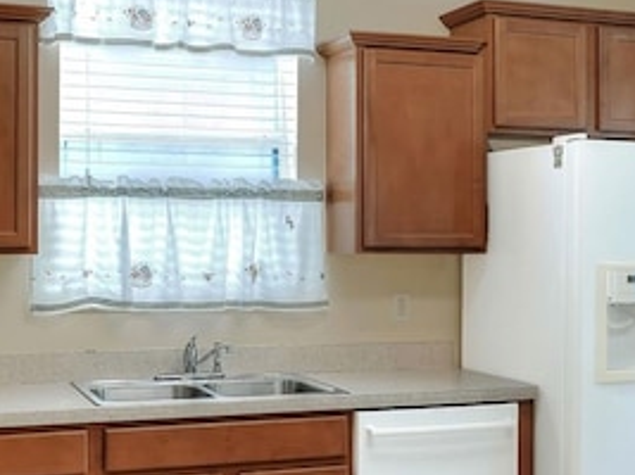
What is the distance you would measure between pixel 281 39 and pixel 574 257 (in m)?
1.29

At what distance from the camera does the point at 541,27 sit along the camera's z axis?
13.4 ft

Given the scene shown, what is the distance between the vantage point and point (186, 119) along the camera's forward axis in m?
3.85

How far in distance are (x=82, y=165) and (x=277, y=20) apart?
873mm

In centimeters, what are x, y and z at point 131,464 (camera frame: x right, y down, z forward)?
(-54, 66, 316)

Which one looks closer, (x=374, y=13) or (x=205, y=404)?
(x=205, y=404)

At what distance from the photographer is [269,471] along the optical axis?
10.9 ft

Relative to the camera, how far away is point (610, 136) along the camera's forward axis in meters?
4.23

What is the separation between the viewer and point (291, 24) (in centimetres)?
398

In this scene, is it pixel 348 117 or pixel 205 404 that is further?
pixel 348 117

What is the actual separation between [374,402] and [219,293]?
2.42 ft

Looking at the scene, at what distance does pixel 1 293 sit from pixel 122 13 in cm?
103

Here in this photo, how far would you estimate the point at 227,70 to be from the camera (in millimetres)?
3918

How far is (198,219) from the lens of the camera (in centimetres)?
383

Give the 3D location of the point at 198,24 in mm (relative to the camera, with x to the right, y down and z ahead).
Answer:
(-413, -734, 3855)

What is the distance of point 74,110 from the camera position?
12.1 feet

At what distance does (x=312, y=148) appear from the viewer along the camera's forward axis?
404 centimetres

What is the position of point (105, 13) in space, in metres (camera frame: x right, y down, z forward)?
(-0.71, -0.75, 3.73)

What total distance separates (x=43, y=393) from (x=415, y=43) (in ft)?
5.61

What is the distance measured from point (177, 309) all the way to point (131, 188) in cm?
45
